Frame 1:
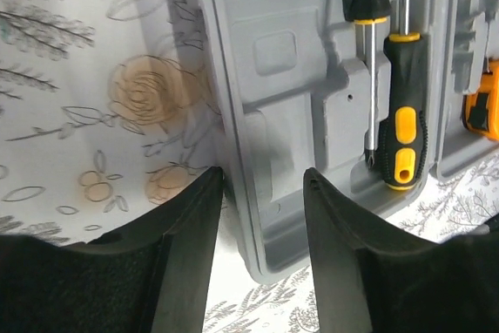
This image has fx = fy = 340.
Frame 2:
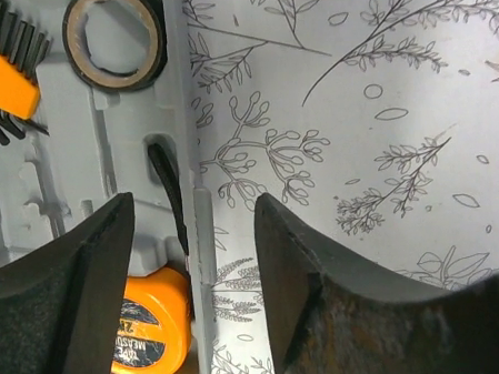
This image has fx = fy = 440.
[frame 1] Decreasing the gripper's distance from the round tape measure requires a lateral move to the right.
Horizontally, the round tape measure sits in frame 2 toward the left.
